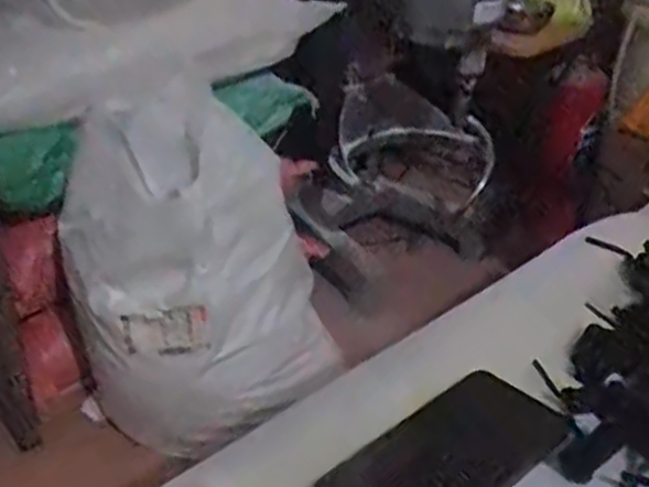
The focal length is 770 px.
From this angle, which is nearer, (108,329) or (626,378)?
(626,378)

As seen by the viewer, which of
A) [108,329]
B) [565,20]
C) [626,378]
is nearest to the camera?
[626,378]

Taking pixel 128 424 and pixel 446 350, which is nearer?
pixel 446 350

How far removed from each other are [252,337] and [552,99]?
0.94 m

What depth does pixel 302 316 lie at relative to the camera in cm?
118.6

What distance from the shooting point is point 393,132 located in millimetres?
1619

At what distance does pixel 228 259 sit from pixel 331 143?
49.5 centimetres

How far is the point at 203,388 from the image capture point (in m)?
1.08

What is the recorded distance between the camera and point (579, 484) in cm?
46.4

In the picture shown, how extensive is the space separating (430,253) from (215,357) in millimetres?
679

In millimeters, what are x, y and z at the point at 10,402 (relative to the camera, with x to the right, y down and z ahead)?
(-450, 228, 1094)

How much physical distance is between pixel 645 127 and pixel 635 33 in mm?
462

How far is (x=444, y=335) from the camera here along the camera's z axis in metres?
0.56

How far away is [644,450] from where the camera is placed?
481 millimetres

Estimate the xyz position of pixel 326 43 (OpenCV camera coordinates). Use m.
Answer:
(0.004, -0.360, 1.378)

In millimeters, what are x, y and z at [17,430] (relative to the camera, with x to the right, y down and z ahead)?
(-450, 274, 1120)

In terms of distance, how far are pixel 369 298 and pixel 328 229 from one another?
7.96 inches

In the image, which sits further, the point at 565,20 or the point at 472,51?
the point at 565,20

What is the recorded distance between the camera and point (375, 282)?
152.5 cm

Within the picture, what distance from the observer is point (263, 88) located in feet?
4.08

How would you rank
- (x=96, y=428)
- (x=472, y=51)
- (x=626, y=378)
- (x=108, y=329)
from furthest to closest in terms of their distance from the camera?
1. (x=472, y=51)
2. (x=96, y=428)
3. (x=108, y=329)
4. (x=626, y=378)

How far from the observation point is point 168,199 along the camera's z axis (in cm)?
96.1

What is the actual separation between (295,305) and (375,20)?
2.078 feet
